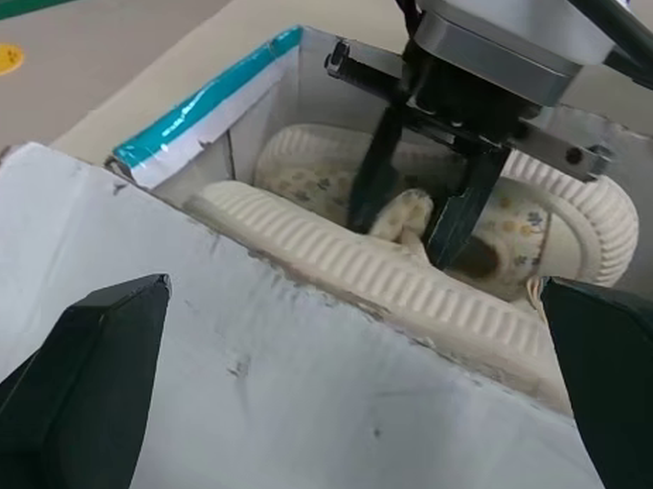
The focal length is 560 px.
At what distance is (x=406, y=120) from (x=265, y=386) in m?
0.11

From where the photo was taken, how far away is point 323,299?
13.2 centimetres

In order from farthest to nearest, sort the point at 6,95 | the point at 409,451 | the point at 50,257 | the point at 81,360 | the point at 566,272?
the point at 6,95 > the point at 566,272 > the point at 50,257 > the point at 409,451 > the point at 81,360

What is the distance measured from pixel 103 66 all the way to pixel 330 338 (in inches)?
13.21

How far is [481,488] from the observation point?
0.12m

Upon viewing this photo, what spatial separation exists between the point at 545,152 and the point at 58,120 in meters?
0.29

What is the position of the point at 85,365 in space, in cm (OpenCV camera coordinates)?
(-3.0, 1.5, 6.7)

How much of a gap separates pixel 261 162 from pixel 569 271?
0.14 metres

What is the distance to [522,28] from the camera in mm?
145

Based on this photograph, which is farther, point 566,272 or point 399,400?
point 566,272

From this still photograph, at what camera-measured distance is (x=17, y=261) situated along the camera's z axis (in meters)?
0.16

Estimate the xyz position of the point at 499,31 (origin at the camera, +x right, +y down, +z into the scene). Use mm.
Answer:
(45, -56, 147)

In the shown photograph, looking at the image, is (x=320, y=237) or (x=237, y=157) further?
(x=237, y=157)

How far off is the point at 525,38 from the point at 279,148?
0.12 metres

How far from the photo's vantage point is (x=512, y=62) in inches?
6.06

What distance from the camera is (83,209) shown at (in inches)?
6.13

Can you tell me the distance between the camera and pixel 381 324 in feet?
0.42

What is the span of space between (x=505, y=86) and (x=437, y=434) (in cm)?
9.9

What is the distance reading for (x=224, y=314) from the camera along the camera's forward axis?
139 mm

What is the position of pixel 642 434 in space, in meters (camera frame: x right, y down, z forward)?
(0.042, 0.025, 0.073)

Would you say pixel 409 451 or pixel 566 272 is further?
pixel 566 272

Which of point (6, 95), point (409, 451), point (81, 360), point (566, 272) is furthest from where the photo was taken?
point (6, 95)

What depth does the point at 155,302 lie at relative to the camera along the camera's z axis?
0.313ft
